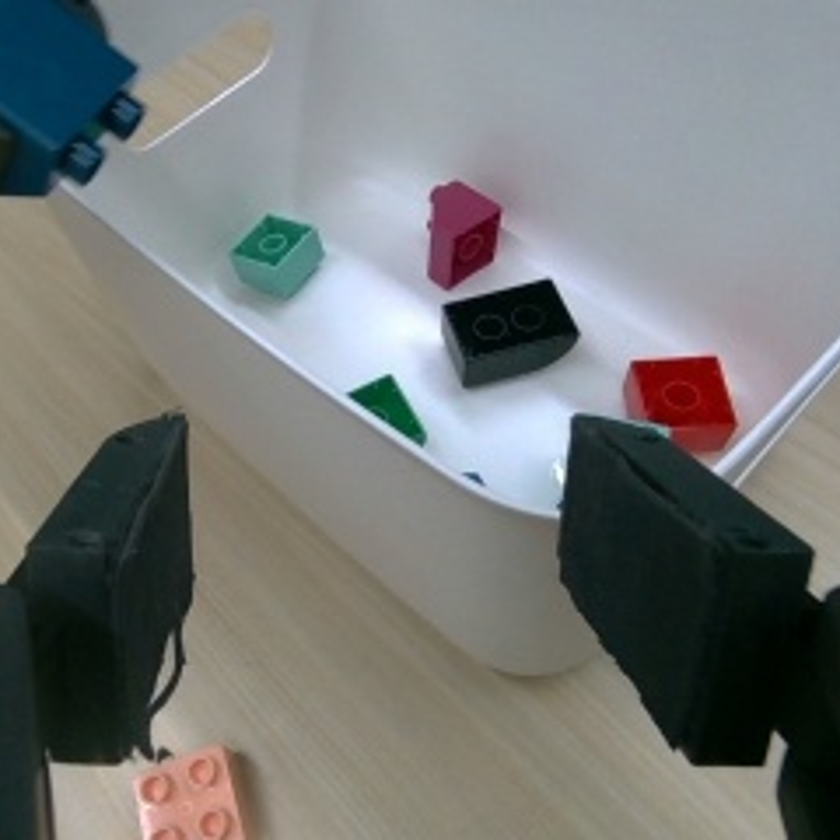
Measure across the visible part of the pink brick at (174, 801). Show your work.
Physical size: about 3.2 cm
Edges: (139, 808), (236, 791)
Size in pixels = sqrt((236 - 139)^2 + (808 - 791)^2) = 98 px
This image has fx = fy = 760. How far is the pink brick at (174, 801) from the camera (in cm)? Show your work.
Distance from the camera = focal length * physical size / size in pixels = 760 * 3.2 / 98 = 24.8 cm
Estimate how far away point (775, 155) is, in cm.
24.3
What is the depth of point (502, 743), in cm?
25.4
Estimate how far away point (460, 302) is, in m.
0.318
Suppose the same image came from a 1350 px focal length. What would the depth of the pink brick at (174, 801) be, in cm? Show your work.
Distance from the camera = focal length * physical size / size in pixels = 1350 * 3.2 / 98 = 44.1 cm
